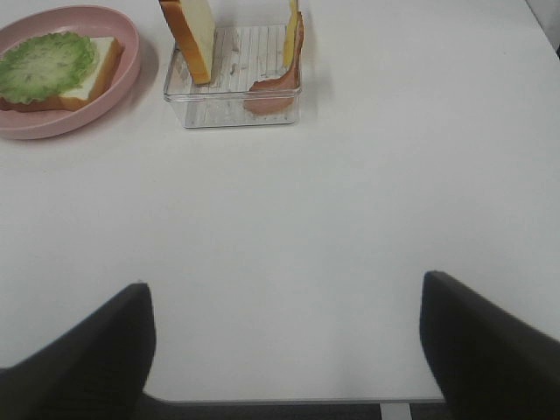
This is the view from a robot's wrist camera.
- Give a pixel on a plate, and its distance along the optical axis in mm. Write None for anything that's not in the picture.
- (132, 52), 505mm
